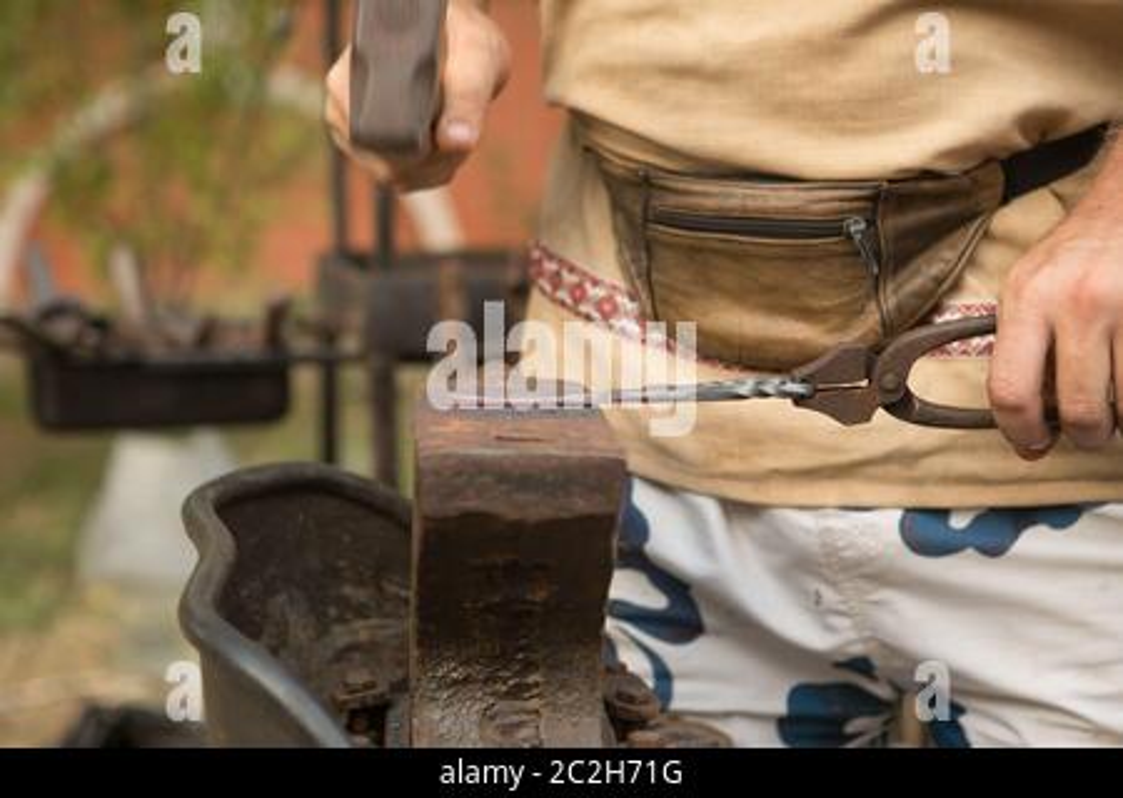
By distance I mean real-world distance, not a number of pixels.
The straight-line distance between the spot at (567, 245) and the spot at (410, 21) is 0.37 m.
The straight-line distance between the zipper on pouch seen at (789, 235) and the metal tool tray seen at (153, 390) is 1.97 m.
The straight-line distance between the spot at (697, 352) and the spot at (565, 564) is 0.38 m.
